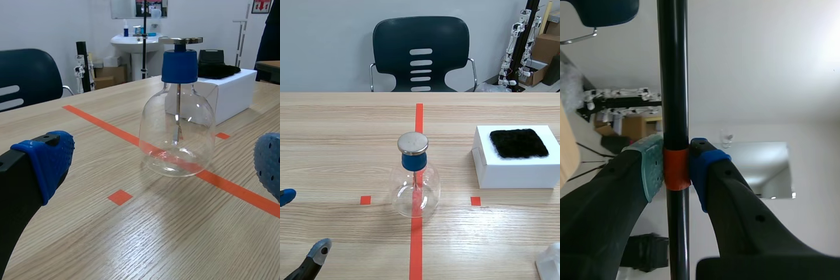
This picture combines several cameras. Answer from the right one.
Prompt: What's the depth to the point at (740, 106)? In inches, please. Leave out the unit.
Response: 87.2

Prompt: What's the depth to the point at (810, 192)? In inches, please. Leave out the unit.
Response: 92.6

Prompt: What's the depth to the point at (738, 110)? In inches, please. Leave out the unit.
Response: 89.8

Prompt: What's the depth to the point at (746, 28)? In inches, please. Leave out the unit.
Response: 52.3

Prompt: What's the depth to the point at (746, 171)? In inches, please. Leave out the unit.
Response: 100.3

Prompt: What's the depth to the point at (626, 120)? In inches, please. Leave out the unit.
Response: 91.1

